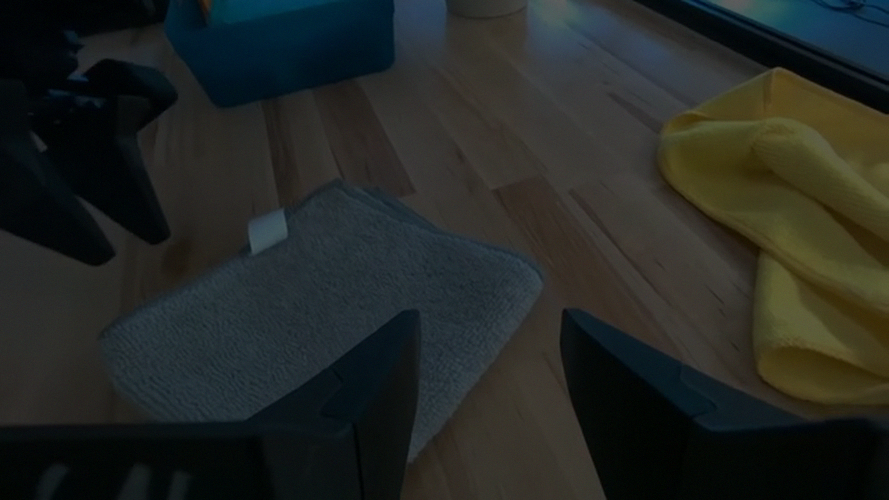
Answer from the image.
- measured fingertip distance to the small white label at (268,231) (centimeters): 18.7
